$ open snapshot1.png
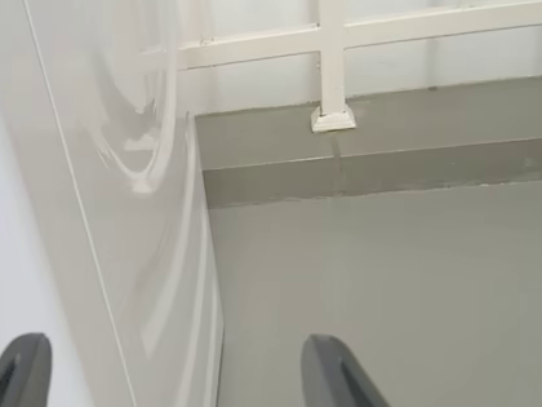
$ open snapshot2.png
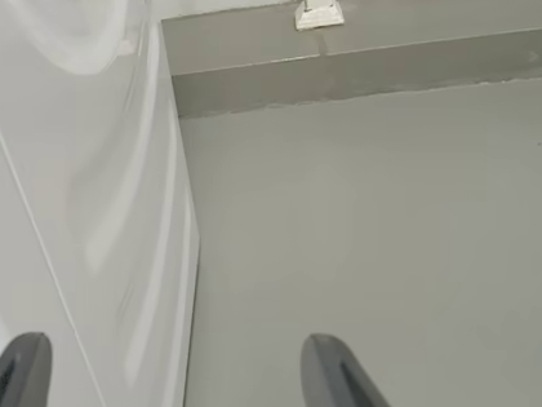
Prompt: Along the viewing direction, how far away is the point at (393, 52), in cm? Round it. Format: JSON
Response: {"estimate_cm": 104}

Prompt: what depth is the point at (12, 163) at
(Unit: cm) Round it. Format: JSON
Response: {"estimate_cm": 24}

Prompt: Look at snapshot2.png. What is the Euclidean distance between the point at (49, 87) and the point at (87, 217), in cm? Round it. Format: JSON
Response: {"estimate_cm": 7}

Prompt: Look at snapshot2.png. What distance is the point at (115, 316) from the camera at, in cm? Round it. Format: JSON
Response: {"estimate_cm": 36}

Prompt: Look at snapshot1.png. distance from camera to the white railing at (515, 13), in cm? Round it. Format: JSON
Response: {"estimate_cm": 116}

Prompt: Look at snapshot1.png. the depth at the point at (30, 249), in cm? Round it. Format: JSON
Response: {"estimate_cm": 24}

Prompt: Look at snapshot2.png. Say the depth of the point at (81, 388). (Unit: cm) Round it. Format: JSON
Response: {"estimate_cm": 29}

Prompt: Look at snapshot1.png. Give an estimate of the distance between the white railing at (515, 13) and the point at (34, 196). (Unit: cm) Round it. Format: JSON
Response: {"estimate_cm": 108}

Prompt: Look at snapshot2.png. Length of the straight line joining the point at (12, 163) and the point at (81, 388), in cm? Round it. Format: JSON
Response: {"estimate_cm": 12}

